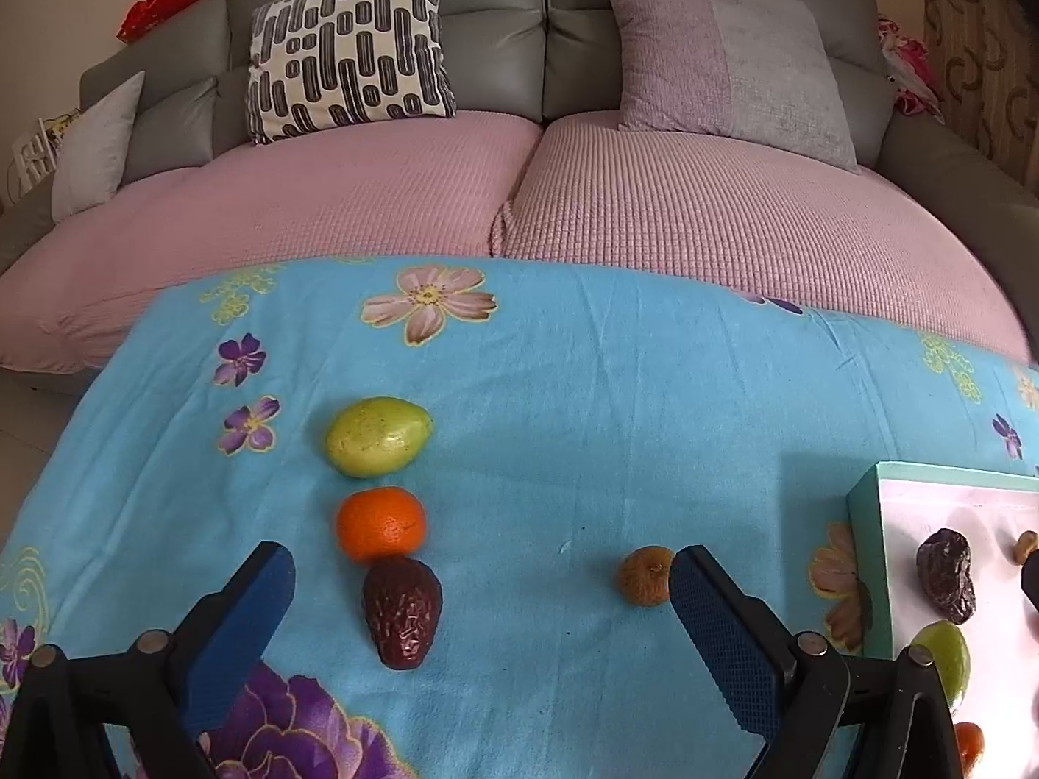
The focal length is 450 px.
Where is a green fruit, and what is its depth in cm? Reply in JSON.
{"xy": [378, 435], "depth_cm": 20.5}
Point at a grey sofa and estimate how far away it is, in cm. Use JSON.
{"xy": [486, 70], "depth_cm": 65.3}
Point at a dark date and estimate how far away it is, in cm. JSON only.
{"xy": [402, 613], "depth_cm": 15.3}
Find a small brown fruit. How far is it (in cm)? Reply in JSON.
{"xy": [645, 577], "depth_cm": 15.9}
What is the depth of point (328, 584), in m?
0.184
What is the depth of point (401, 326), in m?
0.281
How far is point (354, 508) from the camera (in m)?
0.179
